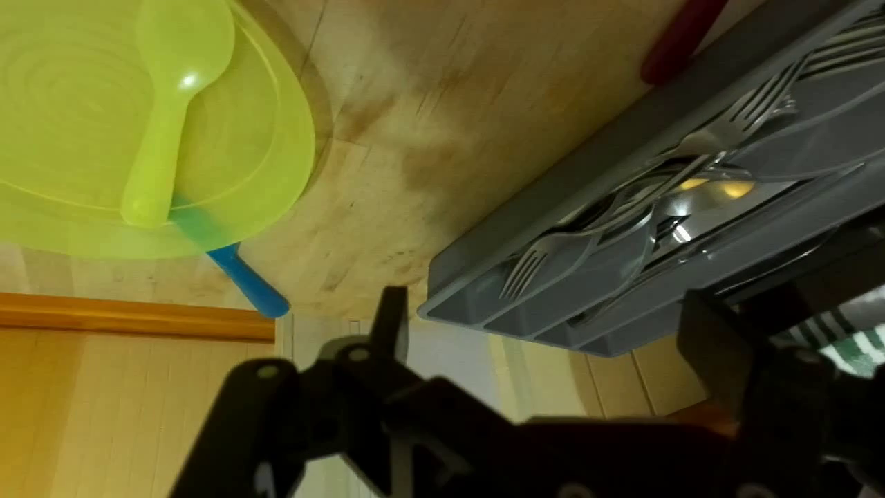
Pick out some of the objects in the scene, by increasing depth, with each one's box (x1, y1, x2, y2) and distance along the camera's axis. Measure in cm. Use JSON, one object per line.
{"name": "yellow plastic spoon", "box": [121, 0, 235, 228], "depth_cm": 20.2}
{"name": "yellow plastic plate", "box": [0, 0, 315, 259], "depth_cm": 21.9}
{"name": "metal fork", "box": [808, 33, 885, 64], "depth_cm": 22.8}
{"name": "metal fork", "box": [801, 48, 885, 81], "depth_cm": 23.7}
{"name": "metal fork", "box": [499, 57, 807, 299], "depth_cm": 24.7}
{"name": "red plastic utensil", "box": [640, 0, 729, 85], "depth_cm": 25.0}
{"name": "striped cloth towel", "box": [771, 286, 885, 378], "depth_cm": 30.8}
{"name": "gray cutlery tray", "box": [418, 0, 881, 354], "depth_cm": 33.4}
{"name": "metal spoon", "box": [658, 178, 755, 216], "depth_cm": 33.9}
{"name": "blue plastic utensil", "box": [207, 243, 290, 318], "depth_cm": 39.2}

